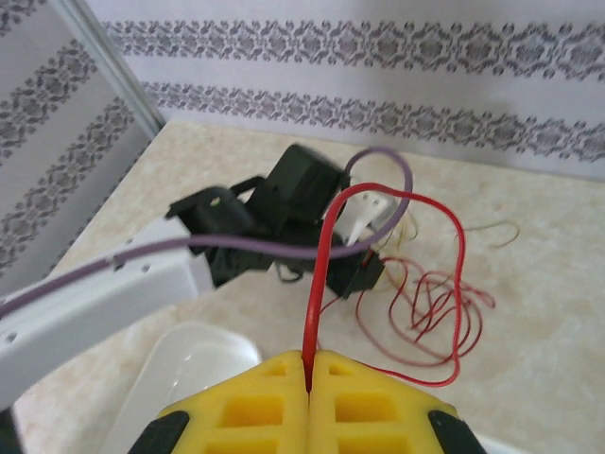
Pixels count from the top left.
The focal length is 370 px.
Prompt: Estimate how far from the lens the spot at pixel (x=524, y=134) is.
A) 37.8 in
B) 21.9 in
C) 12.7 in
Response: B

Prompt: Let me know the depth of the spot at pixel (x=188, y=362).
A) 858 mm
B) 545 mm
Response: B

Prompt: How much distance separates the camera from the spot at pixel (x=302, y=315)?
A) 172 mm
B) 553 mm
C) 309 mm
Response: B

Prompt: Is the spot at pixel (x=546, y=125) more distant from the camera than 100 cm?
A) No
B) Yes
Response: A

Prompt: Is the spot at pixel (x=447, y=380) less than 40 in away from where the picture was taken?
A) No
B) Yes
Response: B

